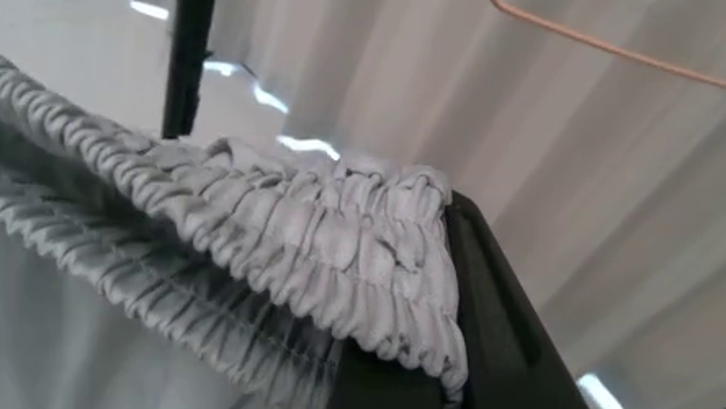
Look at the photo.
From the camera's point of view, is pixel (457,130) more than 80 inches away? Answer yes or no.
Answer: no
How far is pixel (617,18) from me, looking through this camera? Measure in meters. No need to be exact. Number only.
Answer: 0.94
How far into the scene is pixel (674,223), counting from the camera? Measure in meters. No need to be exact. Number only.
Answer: 1.00
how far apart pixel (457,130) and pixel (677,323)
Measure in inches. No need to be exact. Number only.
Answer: 25
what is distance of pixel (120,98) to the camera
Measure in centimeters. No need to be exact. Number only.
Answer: 143
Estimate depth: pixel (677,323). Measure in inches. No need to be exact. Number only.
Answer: 42
